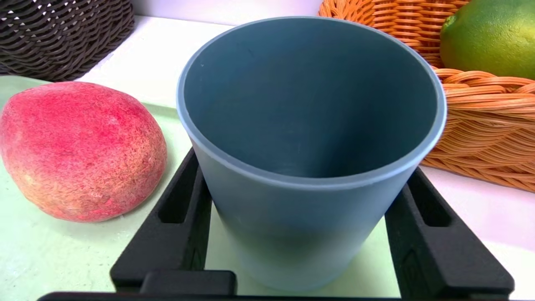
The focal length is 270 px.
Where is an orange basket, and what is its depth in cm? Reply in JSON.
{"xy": [483, 149], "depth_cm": 15.0}
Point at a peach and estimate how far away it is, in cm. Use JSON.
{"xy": [84, 149], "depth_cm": 12.4}
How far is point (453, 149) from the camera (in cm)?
15.8
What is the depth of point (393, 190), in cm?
6.5
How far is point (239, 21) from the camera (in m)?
0.321
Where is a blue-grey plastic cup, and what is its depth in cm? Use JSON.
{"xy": [311, 99], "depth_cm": 11.8}
